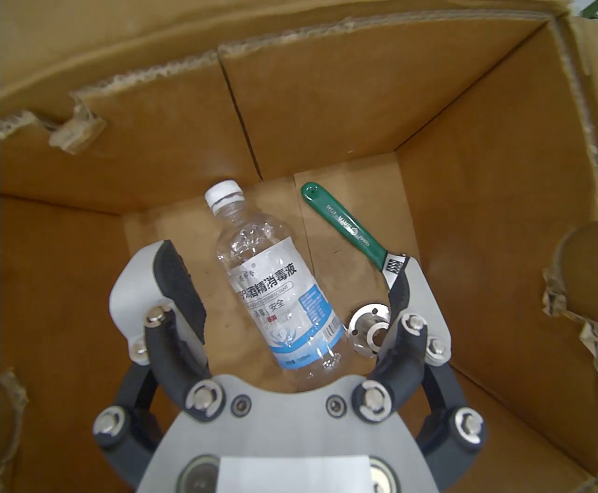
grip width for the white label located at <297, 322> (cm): 5.6
